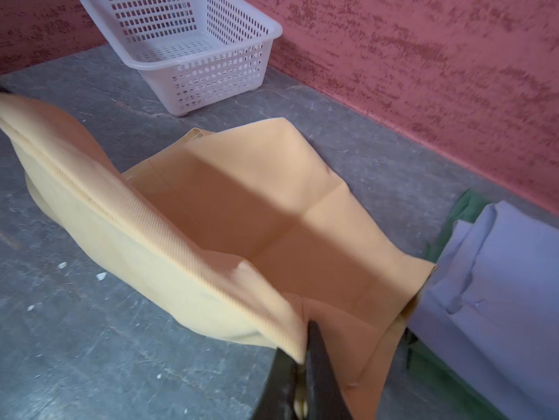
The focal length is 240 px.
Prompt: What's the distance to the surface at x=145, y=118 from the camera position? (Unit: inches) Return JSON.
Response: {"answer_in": 17.3}

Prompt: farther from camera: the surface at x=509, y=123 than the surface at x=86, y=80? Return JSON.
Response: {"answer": false}

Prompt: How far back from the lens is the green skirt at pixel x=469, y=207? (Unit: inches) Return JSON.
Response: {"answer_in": 12.2}

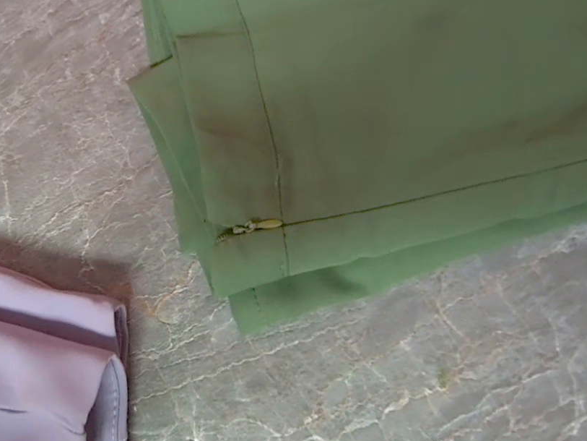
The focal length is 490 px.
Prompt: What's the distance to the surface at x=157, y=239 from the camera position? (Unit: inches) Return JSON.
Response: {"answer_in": 10.1}

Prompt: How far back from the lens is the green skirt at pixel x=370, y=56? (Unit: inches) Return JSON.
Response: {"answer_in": 9.4}

